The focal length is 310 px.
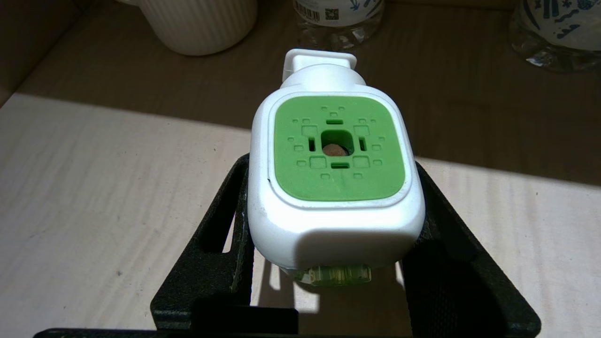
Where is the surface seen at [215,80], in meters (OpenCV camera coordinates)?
(-0.067, -0.071, 0.236)

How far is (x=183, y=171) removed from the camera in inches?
7.96

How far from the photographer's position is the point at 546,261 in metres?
0.159

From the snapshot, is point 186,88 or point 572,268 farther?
point 186,88

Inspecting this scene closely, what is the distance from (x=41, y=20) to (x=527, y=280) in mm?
407

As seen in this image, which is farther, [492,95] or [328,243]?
[492,95]

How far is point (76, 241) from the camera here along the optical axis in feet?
0.611

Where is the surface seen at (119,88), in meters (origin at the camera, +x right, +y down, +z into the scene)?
(-0.144, -0.066, 0.240)

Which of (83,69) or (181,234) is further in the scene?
(83,69)

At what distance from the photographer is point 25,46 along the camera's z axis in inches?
10.12

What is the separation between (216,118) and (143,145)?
0.054m

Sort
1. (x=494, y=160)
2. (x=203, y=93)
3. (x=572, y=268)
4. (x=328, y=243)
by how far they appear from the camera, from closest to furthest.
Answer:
(x=328, y=243), (x=572, y=268), (x=494, y=160), (x=203, y=93)

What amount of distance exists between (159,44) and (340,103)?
23.2 centimetres

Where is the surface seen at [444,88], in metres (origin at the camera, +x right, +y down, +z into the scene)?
(0.100, -0.058, 0.214)

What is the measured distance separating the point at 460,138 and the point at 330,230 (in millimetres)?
160

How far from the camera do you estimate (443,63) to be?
22.4 cm

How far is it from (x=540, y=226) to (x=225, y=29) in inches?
9.70

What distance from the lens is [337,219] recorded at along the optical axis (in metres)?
0.073

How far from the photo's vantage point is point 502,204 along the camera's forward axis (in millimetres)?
174

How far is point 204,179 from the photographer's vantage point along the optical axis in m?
0.198

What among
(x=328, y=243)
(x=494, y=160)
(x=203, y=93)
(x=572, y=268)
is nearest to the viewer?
(x=328, y=243)

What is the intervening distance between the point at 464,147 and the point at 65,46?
332 millimetres

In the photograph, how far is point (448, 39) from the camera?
0.766 feet
